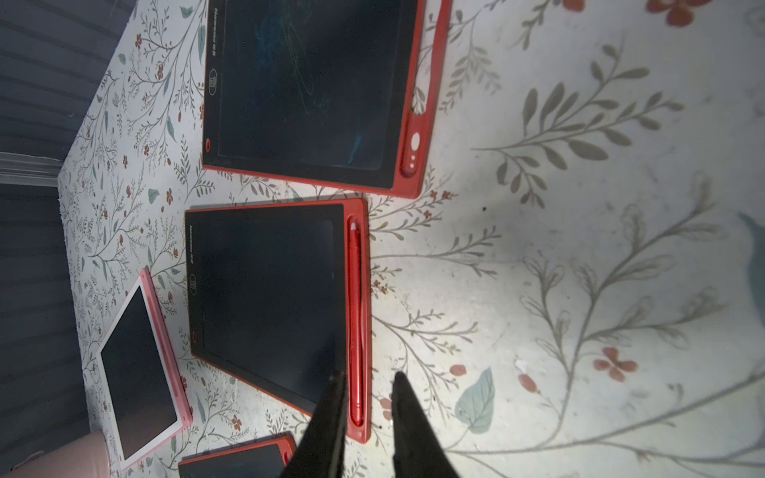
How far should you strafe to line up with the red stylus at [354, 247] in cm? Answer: left: 1.1 centimetres
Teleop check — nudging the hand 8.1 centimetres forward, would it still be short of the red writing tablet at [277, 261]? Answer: yes
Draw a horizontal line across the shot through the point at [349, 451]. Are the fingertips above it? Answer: yes
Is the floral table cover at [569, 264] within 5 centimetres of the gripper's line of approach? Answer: no
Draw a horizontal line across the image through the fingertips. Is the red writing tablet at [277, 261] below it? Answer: no
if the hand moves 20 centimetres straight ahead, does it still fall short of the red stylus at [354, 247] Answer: no
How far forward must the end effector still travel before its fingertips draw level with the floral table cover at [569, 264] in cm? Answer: approx. 3.2 centimetres
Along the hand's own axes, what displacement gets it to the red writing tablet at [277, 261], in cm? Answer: left: 7.3 centimetres, down: 2.2 centimetres and forward: 11.3 centimetres
